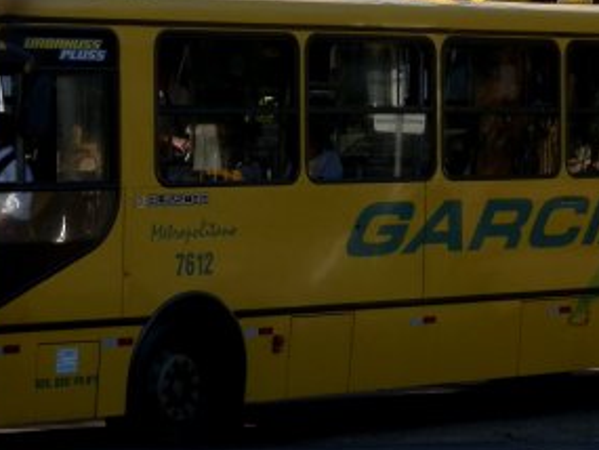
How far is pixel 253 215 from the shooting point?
15.8m

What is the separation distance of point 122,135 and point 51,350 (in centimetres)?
141

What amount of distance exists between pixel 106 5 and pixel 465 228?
3.49 metres

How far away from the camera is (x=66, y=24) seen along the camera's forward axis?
14.7 meters

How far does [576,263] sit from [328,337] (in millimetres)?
2578

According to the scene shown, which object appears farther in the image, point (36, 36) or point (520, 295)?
point (520, 295)

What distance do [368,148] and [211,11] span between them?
167 cm

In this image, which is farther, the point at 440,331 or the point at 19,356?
the point at 440,331

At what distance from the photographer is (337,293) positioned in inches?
642

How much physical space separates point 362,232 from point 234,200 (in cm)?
117

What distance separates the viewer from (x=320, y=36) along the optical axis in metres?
16.2

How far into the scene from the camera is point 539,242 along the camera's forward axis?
17.7 m

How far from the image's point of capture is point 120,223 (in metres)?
14.9

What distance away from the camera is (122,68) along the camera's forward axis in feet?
49.0

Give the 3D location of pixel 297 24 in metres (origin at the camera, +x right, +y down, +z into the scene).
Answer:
(-0.01, -1.31, 16.03)

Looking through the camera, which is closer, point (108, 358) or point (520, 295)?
point (108, 358)

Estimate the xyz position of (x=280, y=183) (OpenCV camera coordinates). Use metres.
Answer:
(-0.12, -0.27, 15.92)

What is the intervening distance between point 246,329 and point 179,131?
1372 mm

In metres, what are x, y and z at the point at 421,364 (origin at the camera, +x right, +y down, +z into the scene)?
(0.83, 0.95, 16.78)

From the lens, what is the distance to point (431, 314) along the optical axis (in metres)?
16.9

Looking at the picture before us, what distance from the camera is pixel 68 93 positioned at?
14684 mm
